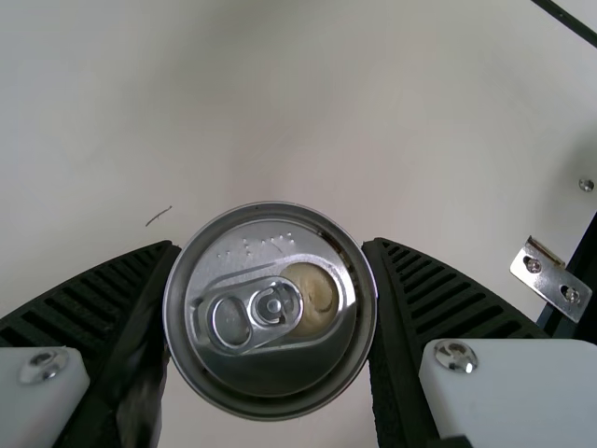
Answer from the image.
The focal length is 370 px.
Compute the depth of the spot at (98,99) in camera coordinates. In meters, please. It's 0.276 meters away.
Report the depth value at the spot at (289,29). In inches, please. Its depth is about 12.4 inches.
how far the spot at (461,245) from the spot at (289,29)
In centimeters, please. Roughly 23.4 centimeters.
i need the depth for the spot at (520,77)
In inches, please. 13.5 inches from the camera.
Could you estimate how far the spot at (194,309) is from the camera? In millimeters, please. It's about 100 millimeters away.
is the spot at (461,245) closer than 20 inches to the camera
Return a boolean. true
